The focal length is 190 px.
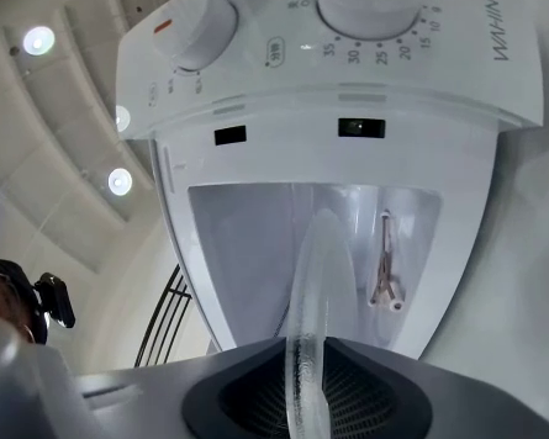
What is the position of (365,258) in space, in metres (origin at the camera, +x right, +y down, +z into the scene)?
(0.197, 0.082, 0.368)

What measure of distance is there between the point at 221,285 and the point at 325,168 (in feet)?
0.478

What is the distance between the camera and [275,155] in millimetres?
110

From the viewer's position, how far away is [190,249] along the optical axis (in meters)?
0.162

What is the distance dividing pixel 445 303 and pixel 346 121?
14.2cm

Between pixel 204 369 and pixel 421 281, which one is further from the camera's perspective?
pixel 421 281

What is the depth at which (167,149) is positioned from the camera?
0.139m

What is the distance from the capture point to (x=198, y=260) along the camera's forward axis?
0.163m

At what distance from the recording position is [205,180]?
0.438 feet

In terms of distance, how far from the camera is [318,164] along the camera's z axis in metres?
0.102

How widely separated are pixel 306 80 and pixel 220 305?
19.2 centimetres

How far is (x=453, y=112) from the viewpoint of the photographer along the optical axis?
0.210 feet

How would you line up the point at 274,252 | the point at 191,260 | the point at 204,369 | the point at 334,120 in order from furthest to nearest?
the point at 274,252 → the point at 191,260 → the point at 334,120 → the point at 204,369

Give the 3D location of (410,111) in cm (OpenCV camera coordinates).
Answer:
(6.4, -5.8, 7.5)

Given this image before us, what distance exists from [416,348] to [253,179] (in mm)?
195

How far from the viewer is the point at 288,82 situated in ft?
0.306

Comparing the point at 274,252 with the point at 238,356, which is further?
the point at 274,252

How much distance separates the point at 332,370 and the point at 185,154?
0.167 metres

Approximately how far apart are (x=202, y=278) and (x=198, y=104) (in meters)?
0.139

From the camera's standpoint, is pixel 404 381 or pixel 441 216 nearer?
pixel 404 381

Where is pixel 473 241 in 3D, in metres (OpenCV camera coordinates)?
(0.119, 0.008, 0.074)

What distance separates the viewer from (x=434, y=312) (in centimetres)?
9.6

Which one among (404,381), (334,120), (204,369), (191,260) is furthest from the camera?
(191,260)
